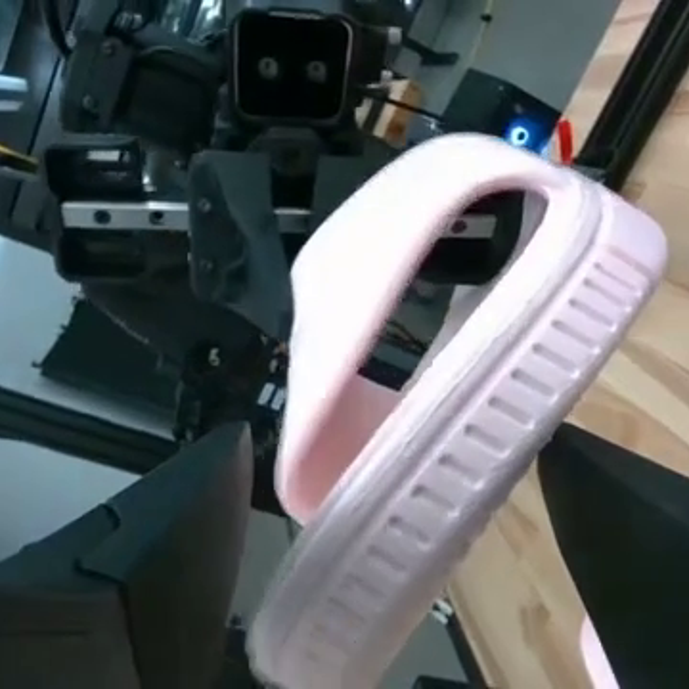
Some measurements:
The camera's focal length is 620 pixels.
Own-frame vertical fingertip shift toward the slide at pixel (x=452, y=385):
Up.
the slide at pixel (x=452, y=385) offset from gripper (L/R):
0.005 meters to the right.
